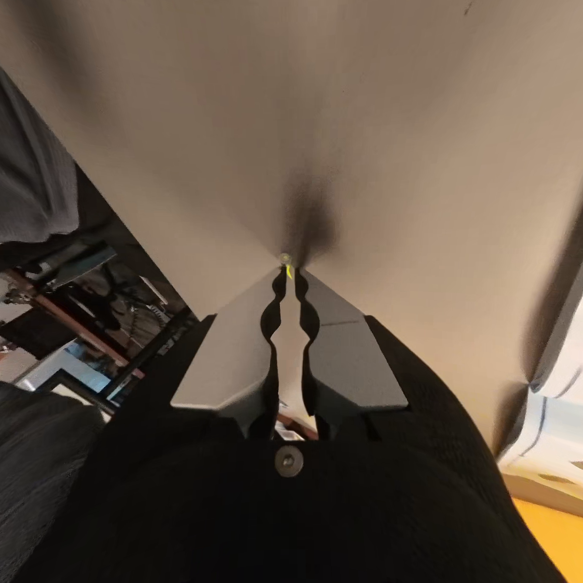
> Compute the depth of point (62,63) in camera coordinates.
about 131 mm
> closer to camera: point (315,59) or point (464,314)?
point (315,59)
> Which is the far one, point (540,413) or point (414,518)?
point (540,413)
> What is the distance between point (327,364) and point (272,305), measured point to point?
about 37 mm
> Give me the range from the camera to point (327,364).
about 76 mm
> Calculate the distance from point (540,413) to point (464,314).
about 67 mm
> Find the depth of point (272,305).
about 103 mm
